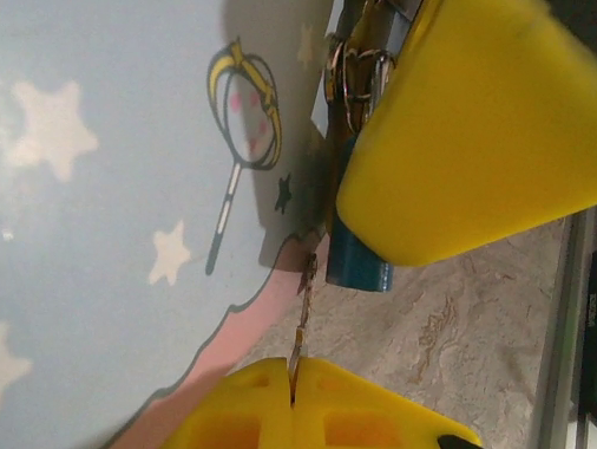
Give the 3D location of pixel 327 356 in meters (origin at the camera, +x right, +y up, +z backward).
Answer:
(0.014, -0.065, -0.232)

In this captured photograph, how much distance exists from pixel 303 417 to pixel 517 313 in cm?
31.7

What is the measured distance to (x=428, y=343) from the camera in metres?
0.276

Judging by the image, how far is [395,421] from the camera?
0.069 m

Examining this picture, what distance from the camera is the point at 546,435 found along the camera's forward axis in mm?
293

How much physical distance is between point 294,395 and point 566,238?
45.8cm

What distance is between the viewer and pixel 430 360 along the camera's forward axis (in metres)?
0.269

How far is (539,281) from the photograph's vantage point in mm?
382

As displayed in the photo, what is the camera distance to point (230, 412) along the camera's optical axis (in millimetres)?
71

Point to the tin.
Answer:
(56, 167)

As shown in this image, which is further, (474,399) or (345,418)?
(474,399)

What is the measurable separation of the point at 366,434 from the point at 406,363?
0.197 meters

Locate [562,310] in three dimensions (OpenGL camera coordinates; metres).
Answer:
(0.212, -0.069, -0.378)

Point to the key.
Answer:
(301, 325)

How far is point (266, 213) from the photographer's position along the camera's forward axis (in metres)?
0.076

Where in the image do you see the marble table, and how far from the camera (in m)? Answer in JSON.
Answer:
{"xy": [457, 331], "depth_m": 0.295}

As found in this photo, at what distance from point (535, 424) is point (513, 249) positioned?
0.462 ft

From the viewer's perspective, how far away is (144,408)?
0.199 ft

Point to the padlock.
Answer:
(360, 262)

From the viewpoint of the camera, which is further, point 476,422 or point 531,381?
point 531,381

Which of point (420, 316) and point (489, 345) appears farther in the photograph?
point (489, 345)
